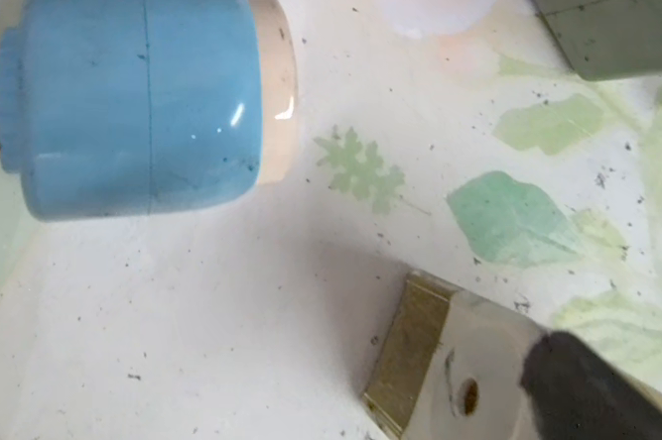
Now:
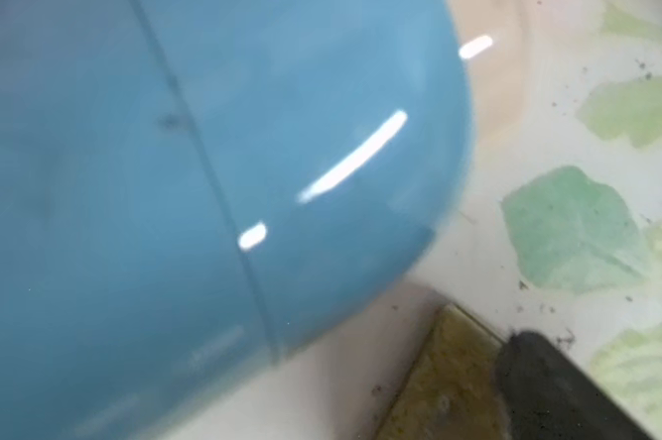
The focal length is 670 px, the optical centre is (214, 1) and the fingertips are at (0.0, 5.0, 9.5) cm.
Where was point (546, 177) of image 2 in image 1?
[478, 180]
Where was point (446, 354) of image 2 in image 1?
[412, 299]
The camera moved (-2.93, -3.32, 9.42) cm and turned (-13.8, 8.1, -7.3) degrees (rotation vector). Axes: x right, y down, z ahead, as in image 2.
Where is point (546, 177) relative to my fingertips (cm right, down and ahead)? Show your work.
Match in image 1: (478, 180)
Lens distortion: small
With the camera's turn undone = (478, 180) rotated by (13.8, -8.1, 7.3) degrees = (353, 34)
Disparity in x = 353 - 546 = -193 px
Pixels from centre = 353 - 214 = 139 px
Depth = (focal length * move right - pixels from centre * move ahead) / disparity = (670 * (-2.93) - 139 * 9.42) / (-193) = (-1963.1 - 1309.38) / (-193) = -3272.48 / (-193) = 17.0 cm
Right of the camera: about 8.4 cm
Down from the camera: about 4.2 cm
Offset = (right, down, depth) - fingertips = (8.4, 4.2, 17.0) - (0.0, 5.0, 9.5) = (8.4, -0.8, 7.5) cm
Between the fingers? no
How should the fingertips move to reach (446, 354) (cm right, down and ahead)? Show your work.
Match in image 1: (412, 299)
Lens distortion: small
With the camera's turn undone = (412, 299) rotated by (13.8, -8.1, 7.3) degrees = (276, 131)
Disparity in y = 131 - 354 = -223 px
Pixels from centre = 131 - 1 = 130 px
Depth = (focal length * move down - pixels from centre * move ahead) / disparity = (670 * (-3.32) - 130 * 9.42) / (-223) = (-2224.4 - 1224.6) / (-223) = -3449 / (-223) = 15.5 cm
Right of the camera: about 5.3 cm
Down from the camera: about 7.6 cm
Offset = (right, down, depth) - fingertips = (5.3, 7.6, 15.5) - (0.0, 5.0, 9.5) = (5.3, 2.6, 6.0) cm
Between the fingers? no
